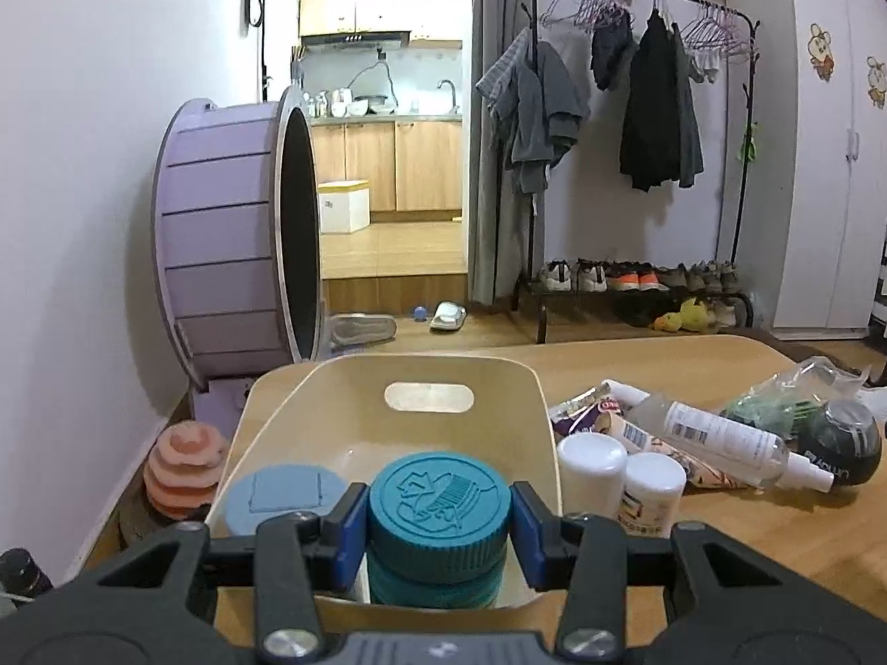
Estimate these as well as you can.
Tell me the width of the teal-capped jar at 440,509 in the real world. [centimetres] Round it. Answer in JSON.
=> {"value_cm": 4}
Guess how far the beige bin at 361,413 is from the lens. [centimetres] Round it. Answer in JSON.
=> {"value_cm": 34}
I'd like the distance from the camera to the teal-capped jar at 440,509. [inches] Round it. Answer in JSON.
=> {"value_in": 6}
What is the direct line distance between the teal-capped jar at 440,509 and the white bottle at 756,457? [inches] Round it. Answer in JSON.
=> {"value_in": 10}
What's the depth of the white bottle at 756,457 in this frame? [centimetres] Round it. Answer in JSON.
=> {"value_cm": 28}
